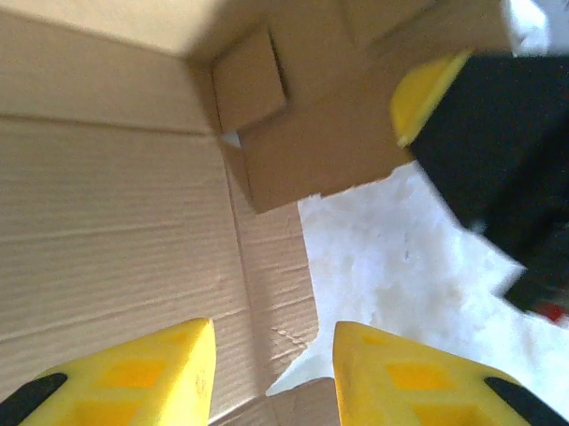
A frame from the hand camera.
(1) What's the along-axis gap between the gripper tips and the cardboard box at (121,229) (inches)?
Solution: Roughly 3.6 inches.
(2) Where's the cardboard box at (121,229) relative to the claw, left or right?
Solution: Left!
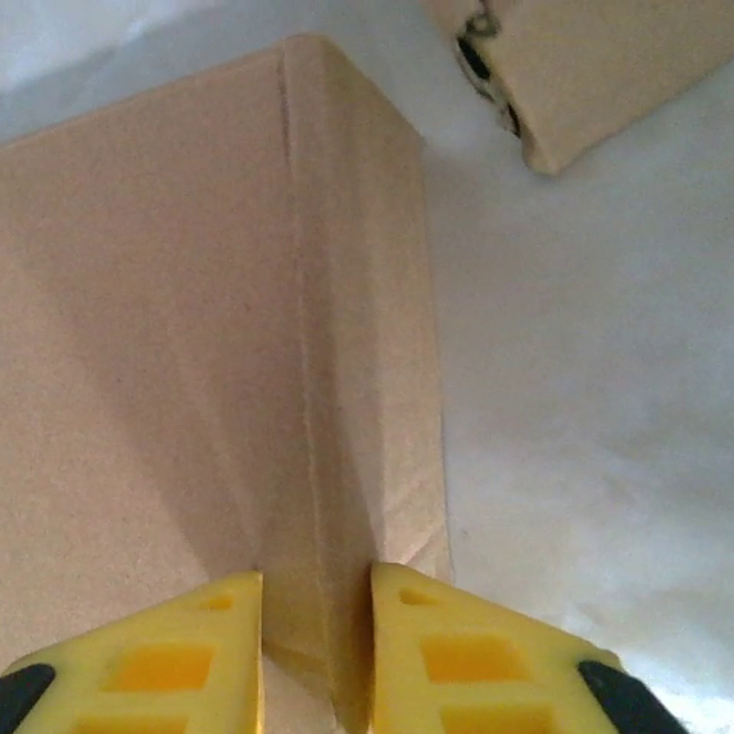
(3) What's the along-axis gap between the gripper tips and the box at (129,370) (inches)?
Solution: Roughly 0.9 inches.
(4) Where's the box at (129,370) relative to the claw, left or right?
Solution: Left!
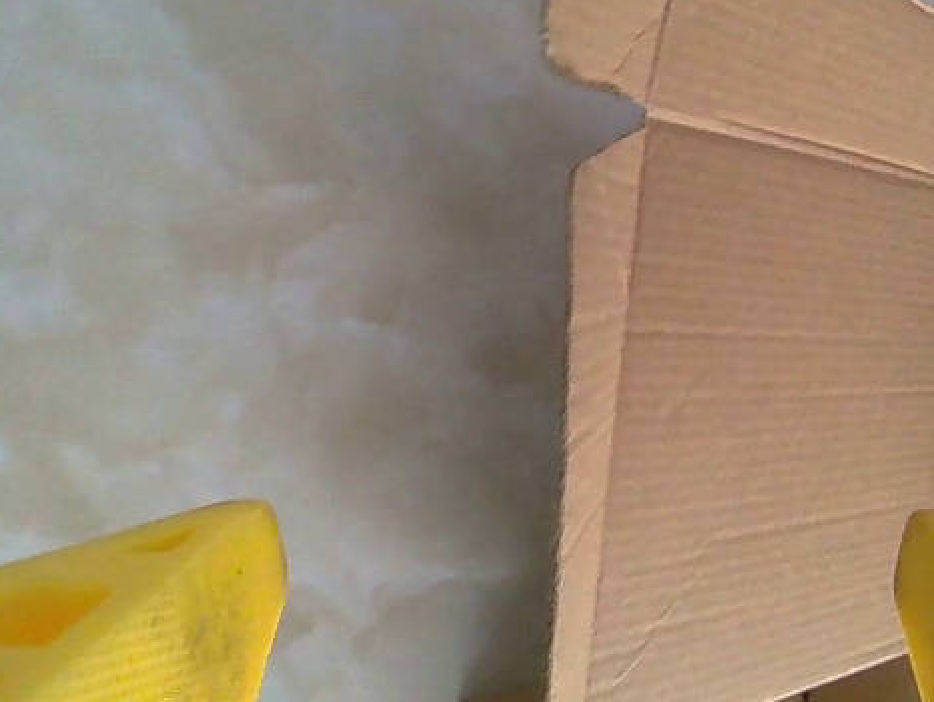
(5) What's the along-axis gap between the gripper tips and the box at (840,333) (inches)?
Solution: Roughly 4.7 inches.
(6) Where's the box at (840,333) relative to the claw, left or right?
Solution: Right!
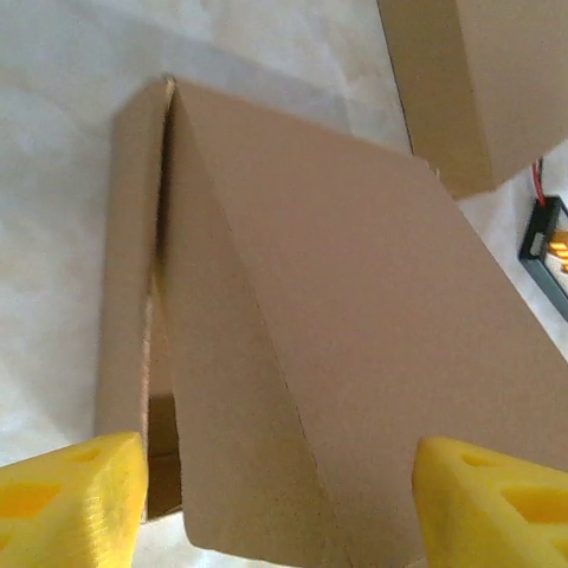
(7) What's the along-axis gap between the gripper tips and the box at (490,71) (inches)?
Solution: Roughly 9.0 inches.
(8) Where's the box at (490,71) relative to the claw, left or right?
Solution: Right!
